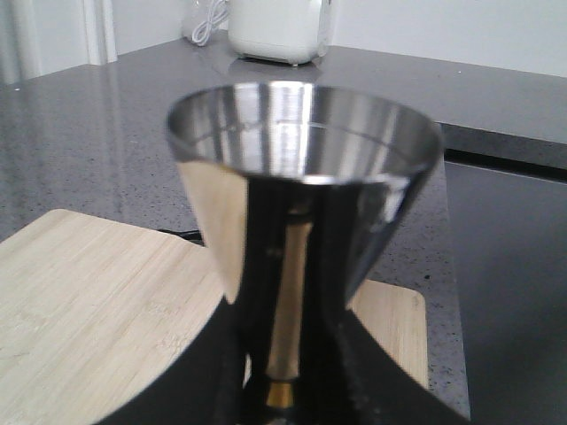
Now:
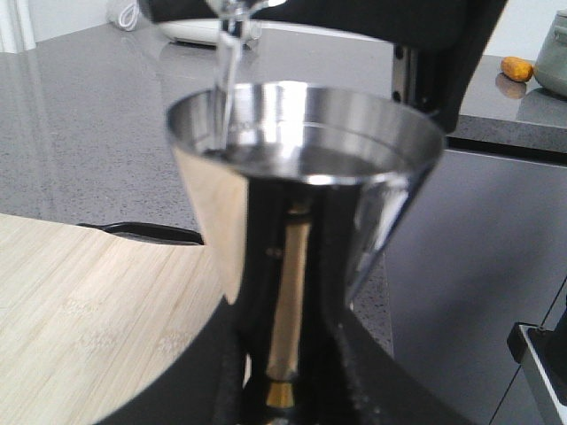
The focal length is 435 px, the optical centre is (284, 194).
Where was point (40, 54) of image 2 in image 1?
[120, 66]
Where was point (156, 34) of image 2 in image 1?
[226, 49]
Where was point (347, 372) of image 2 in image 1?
on the gripper
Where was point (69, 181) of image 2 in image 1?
[148, 187]
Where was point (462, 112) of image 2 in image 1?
[536, 136]
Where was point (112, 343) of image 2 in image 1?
hidden
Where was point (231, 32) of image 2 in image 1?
moved
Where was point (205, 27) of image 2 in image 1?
[273, 43]
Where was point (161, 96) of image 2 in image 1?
hidden
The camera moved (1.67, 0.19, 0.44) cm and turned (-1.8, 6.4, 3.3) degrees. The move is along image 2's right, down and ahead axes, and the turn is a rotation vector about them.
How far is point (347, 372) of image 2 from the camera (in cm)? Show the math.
Match in image 1: it moves with the camera, so can't triangulate
Depth by eye ~ 7.3 cm
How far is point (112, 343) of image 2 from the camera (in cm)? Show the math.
Match in image 1: hidden, so can't triangulate
Depth by eye ~ 22.2 cm
